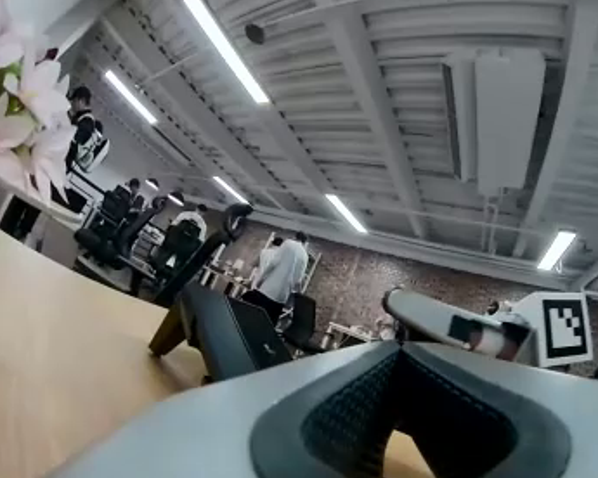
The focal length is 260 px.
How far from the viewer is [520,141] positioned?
1.46 metres

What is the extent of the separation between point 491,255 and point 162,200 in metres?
4.35

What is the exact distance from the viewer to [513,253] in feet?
9.47

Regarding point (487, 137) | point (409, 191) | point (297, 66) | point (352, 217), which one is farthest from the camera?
point (352, 217)

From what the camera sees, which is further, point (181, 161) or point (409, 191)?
point (181, 161)

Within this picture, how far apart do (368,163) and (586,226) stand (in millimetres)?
3098

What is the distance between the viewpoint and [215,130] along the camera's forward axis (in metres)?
4.39

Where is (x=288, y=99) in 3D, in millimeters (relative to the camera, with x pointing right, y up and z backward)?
(-213, 1720, -3097)

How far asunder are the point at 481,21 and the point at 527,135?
0.97 m

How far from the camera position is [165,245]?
342.0cm

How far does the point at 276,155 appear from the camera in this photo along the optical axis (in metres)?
4.55

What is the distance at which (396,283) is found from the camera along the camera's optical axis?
4.23 meters

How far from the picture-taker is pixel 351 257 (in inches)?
194.40

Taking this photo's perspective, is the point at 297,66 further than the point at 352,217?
No

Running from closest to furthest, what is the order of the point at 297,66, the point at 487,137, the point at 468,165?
1. the point at 487,137
2. the point at 468,165
3. the point at 297,66

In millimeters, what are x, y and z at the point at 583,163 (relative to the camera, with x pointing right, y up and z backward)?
(2551, 690, -1379)

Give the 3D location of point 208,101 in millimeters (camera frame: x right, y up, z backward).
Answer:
(-1563, 2141, -4054)

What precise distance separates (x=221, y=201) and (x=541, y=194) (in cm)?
612.6

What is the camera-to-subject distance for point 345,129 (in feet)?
9.95

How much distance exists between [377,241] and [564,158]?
3.40 m

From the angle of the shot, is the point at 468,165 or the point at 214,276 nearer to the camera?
the point at 468,165

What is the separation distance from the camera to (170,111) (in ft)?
15.69

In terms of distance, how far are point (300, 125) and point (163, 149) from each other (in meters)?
4.04
